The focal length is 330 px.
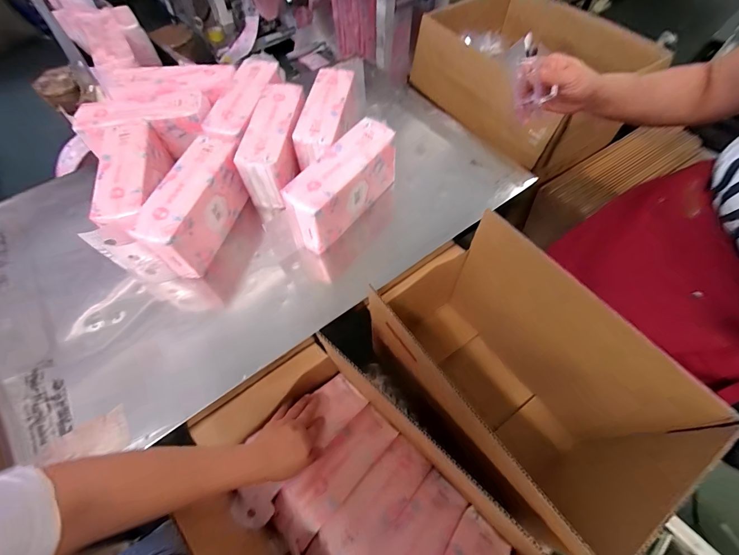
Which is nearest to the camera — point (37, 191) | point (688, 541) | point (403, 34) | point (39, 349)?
point (39, 349)

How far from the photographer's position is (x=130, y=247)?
1.800 feet

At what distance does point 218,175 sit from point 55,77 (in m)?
2.342

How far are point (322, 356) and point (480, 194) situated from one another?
0.512 meters

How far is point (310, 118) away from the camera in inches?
26.71

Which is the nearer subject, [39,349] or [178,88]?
[39,349]

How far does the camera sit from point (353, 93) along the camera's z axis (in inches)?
29.43

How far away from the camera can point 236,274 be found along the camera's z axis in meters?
0.777

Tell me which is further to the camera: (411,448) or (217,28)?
(217,28)

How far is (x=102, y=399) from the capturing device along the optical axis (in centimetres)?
68.4

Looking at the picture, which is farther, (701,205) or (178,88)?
(178,88)

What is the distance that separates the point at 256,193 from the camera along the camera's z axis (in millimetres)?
688

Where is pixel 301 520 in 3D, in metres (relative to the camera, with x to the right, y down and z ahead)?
(-0.105, 0.372, 0.500)

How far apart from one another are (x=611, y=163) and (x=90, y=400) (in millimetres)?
1437

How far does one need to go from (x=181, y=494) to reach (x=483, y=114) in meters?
1.189

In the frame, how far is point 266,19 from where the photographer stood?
85.58 inches

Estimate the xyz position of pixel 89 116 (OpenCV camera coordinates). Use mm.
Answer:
(-591, -339, 688)

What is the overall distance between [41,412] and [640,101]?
1027 millimetres

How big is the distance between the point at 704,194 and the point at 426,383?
0.463 m

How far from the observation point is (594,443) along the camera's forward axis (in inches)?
25.31

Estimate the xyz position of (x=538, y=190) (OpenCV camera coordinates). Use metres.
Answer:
(0.476, -0.245, 0.922)

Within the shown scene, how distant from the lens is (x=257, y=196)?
694 millimetres

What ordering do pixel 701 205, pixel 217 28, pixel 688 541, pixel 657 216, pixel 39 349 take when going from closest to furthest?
pixel 701 205, pixel 657 216, pixel 39 349, pixel 688 541, pixel 217 28
